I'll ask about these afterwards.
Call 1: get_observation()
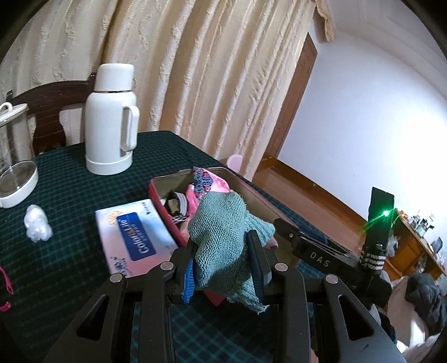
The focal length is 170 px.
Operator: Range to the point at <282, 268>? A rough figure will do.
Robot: 7 cm
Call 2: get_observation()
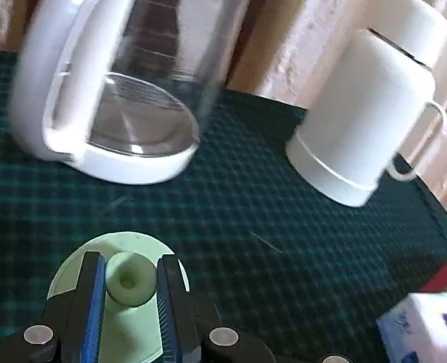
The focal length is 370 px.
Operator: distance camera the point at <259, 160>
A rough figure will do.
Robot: 42 cm
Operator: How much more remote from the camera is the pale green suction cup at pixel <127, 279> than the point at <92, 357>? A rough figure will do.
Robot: 6 cm
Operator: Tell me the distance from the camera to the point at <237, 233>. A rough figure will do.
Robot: 31 cm
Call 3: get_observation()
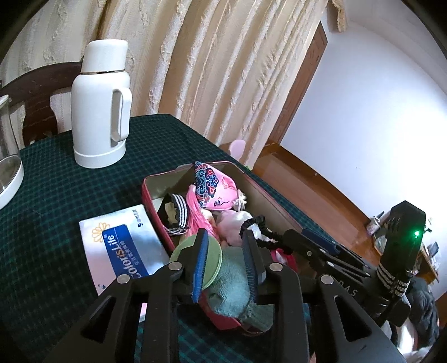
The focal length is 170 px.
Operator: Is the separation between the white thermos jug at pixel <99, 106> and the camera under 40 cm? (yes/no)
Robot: yes
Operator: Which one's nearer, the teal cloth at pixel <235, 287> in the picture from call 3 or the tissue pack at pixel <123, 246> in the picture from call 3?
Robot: the teal cloth
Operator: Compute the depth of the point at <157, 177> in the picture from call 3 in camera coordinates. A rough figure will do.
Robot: 24 cm
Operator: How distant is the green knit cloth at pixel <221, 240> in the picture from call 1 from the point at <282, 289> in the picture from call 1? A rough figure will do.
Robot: 5 cm
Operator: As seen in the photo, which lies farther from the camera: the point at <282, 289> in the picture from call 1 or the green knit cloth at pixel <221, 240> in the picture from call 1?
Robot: the green knit cloth at pixel <221, 240> in the picture from call 1
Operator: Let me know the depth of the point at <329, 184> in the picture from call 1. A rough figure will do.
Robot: 227 cm
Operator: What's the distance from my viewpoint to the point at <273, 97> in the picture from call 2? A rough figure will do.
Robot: 68 cm
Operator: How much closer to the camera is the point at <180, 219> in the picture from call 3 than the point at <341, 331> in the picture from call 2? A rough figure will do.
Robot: 8 cm
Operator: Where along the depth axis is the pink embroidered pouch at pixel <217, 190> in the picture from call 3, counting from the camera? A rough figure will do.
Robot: 25 cm
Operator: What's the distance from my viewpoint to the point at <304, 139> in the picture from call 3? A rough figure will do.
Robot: 230 cm
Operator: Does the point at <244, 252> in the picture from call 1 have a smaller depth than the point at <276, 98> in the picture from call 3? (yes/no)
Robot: yes
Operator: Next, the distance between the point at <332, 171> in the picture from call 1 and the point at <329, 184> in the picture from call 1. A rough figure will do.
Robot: 20 cm
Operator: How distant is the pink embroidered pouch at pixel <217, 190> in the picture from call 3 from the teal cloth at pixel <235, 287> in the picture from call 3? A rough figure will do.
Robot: 15 cm
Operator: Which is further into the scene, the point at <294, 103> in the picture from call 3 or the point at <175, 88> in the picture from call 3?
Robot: the point at <294, 103> in the picture from call 3
